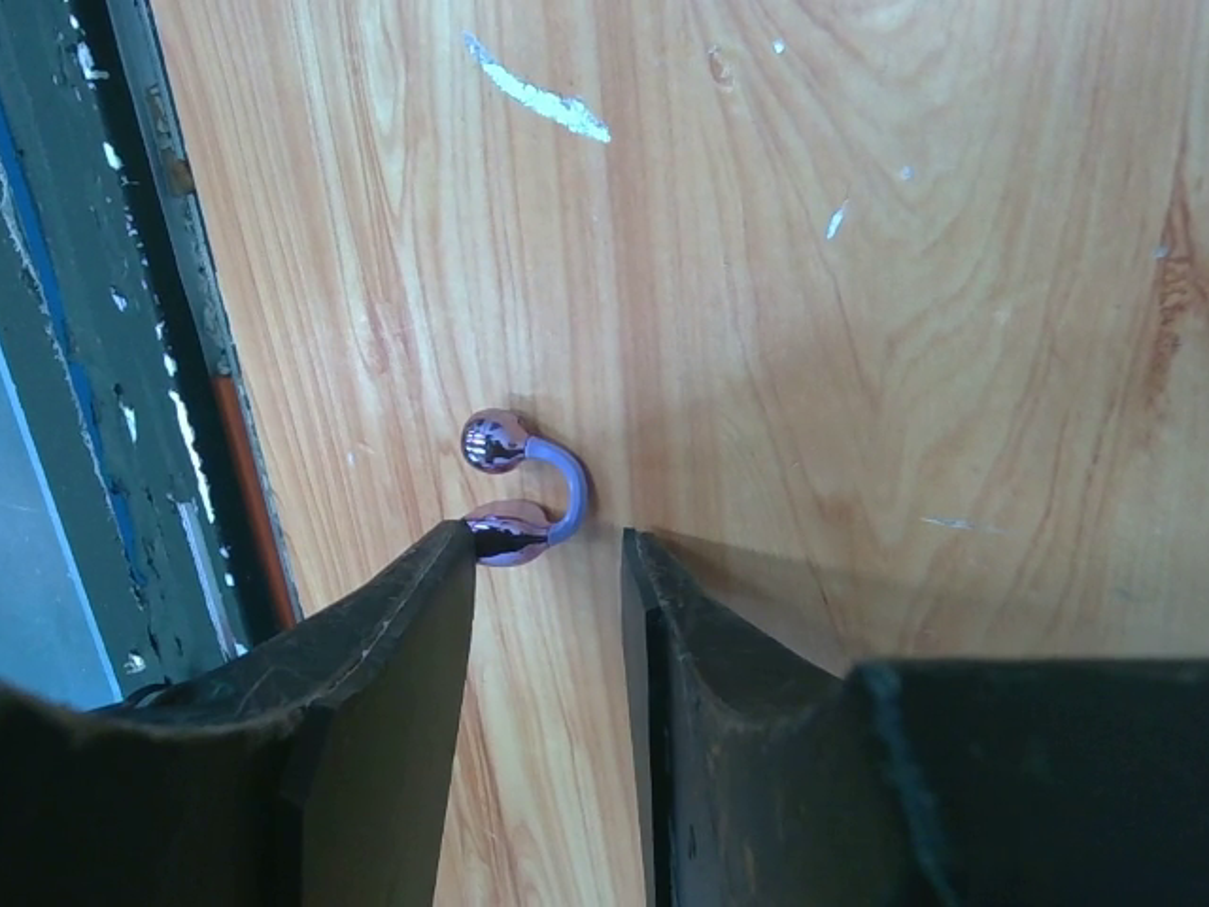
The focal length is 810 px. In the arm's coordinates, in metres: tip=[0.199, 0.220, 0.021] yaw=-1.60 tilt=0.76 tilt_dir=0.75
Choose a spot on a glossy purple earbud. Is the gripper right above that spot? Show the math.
Glossy purple earbud: pixel (516, 533)
Going straight down, the gripper lands at: (563, 534)
Gap right in the picture ≈ -0.007 m
Gap up in the picture ≈ 0.001 m
Picture right, in the arm's axes = (cos(yaw), sin(yaw)) = (cos(-1.60), sin(-1.60)) = (-0.029, -1.000)
Picture up, in the arm's axes = (-sin(yaw), cos(yaw)) = (1.000, -0.029)
Move = gap right × picture right + gap up × picture up = -0.007 × (-0.029, -1.000) + 0.001 × (1.000, -0.029) = (0.001, 0.007) m
New position = tip + move = (0.199, 0.220) + (0.001, 0.007) = (0.200, 0.227) m
Length of the move = √(0.001² + 0.007²) = 0.007 m
Lined up (within 0.02 m)? 0.007 < 0.02, so yes
